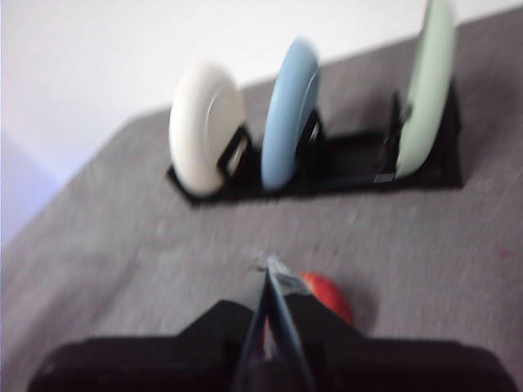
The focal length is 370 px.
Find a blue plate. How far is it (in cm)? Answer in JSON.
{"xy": [295, 93], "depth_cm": 39.0}
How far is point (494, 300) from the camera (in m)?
0.311
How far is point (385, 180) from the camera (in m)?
0.440
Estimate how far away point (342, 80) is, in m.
0.704
